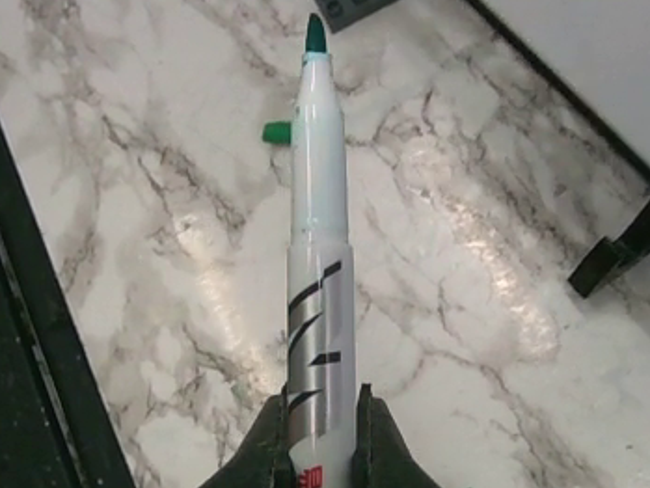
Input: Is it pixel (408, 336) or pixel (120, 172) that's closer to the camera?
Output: pixel (408, 336)
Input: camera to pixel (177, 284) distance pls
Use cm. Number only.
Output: 42
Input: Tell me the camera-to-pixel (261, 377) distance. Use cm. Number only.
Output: 39
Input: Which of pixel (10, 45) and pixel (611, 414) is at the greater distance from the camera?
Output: pixel (10, 45)
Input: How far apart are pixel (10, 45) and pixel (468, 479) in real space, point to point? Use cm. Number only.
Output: 41
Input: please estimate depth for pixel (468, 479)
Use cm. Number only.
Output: 34
